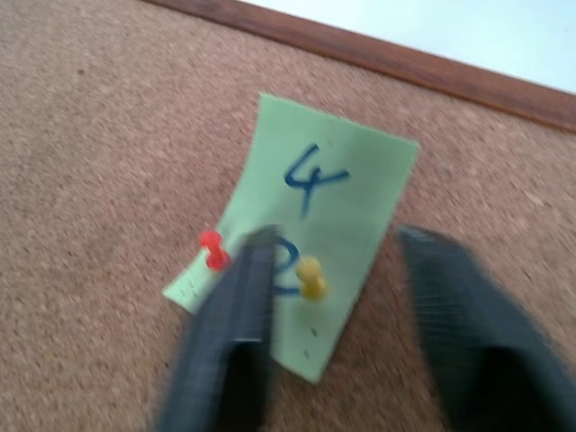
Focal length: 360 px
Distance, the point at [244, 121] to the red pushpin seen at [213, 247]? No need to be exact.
6 centimeters
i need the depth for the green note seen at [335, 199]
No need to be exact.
12 centimeters
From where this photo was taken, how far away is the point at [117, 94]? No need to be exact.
16 centimeters
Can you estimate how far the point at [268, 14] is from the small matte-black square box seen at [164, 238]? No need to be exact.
Small matte-black square box not found
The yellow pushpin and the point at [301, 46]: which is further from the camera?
The point at [301, 46]
